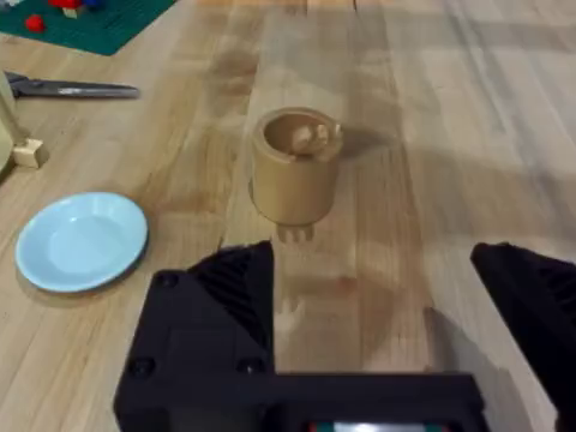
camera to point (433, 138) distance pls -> It's about 37.4 cm away.
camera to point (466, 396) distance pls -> It's about 10.7 cm away.
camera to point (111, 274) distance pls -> It's about 25.6 cm away.
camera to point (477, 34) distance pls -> It's about 50.4 cm away.
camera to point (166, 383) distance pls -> It's about 12.5 cm away.
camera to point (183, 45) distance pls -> It's about 45.8 cm away.
